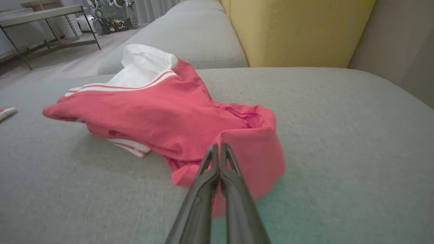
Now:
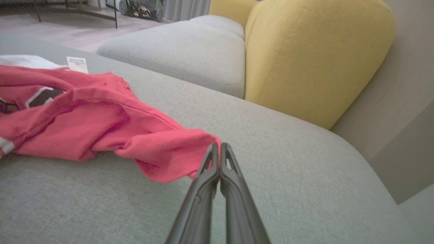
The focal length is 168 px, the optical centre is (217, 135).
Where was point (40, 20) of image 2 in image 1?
[31, 68]
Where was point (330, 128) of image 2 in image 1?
[347, 67]
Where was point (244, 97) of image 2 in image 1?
[249, 66]
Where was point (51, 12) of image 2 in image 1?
[36, 57]
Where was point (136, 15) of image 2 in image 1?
[112, 30]
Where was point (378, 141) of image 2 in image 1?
[403, 62]
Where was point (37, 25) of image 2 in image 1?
[30, 74]
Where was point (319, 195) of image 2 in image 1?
[366, 125]
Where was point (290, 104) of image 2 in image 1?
[300, 56]
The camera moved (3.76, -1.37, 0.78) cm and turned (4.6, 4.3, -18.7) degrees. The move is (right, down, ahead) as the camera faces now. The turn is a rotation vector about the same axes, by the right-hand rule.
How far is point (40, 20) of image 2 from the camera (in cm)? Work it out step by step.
Match in image 1: (31, 68)
Lens distortion: too large to triangulate
Depth: about 155.0 cm
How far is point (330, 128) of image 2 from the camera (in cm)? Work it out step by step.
Match in image 1: (347, 67)
Lens distortion: small
Corrected for the turn = (347, 67) rotated by (-4.6, -4.3, 18.7) degrees = (337, 125)
Shift in x = 337 - 330 = 7 px, too small to triangulate
Depth: about 57.6 cm
